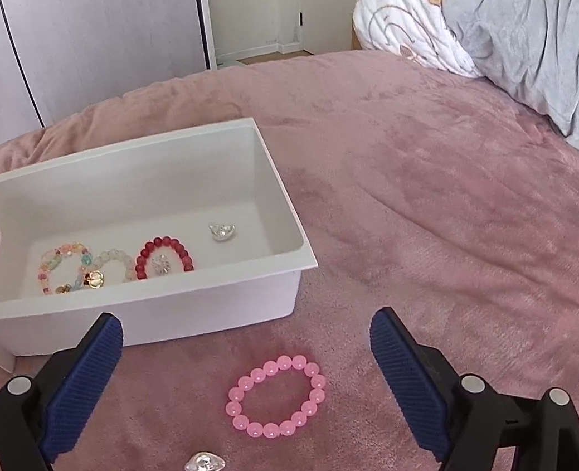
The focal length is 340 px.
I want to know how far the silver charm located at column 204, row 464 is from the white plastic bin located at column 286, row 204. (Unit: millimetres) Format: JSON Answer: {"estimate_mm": 204}
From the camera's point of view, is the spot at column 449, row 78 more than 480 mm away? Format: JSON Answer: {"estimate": true}
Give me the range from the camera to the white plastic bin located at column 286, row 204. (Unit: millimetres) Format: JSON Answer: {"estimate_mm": 255}
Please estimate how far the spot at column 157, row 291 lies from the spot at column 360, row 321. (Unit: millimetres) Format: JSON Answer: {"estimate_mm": 177}
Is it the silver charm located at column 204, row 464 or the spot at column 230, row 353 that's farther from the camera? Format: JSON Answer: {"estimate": "spot at column 230, row 353"}
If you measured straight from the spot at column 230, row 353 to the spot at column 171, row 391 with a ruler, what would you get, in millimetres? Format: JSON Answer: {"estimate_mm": 59}
